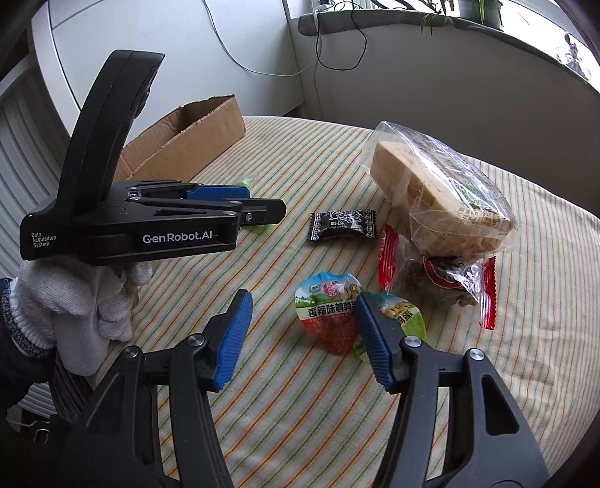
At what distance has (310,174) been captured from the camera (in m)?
0.224

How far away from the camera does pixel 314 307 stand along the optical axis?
12.4 cm

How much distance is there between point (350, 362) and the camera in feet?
0.371

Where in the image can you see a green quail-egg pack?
(403,319)

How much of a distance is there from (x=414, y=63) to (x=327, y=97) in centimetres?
30.1

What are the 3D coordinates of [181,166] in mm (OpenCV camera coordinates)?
(-143, -85, 241)

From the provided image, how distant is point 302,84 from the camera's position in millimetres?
643

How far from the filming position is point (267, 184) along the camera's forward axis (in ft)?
0.743

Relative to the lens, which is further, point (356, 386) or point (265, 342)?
point (265, 342)

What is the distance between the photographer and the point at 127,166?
299mm

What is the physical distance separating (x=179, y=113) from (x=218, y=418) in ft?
1.492

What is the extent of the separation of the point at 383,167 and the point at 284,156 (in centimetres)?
13.3

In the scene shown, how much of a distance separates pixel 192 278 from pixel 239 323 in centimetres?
9.1

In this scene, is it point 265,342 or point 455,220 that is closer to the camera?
point 455,220

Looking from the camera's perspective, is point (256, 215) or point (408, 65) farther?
point (408, 65)

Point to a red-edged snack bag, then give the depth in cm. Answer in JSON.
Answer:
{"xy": [438, 277], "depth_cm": 10.7}

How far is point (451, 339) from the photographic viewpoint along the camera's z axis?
10.7 cm

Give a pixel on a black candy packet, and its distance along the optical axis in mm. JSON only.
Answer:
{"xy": [343, 224], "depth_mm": 165}

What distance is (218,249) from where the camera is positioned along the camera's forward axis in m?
0.110

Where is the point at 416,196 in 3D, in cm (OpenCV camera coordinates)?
(6.6, -2.3, 11.9)
